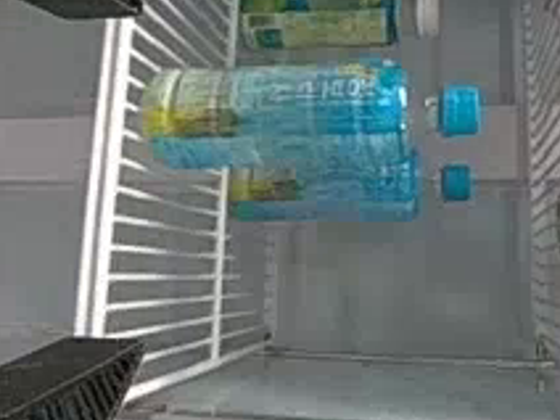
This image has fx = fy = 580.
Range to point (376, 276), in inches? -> about 25.2 in
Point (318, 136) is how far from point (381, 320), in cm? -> about 35.1 cm
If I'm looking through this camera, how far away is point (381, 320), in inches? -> about 25.0 in
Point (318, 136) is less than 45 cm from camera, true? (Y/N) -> Y
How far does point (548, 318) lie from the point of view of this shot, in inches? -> about 21.7 in
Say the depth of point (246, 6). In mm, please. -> about 514 mm
